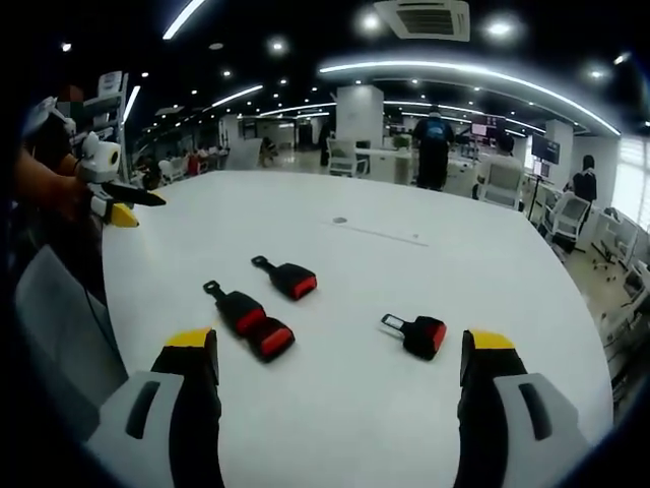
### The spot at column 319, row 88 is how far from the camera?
around 479.2 centimetres

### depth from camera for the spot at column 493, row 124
around 204.4 centimetres

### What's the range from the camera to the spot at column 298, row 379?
around 20.7 centimetres

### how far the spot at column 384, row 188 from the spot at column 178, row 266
around 86.5 centimetres

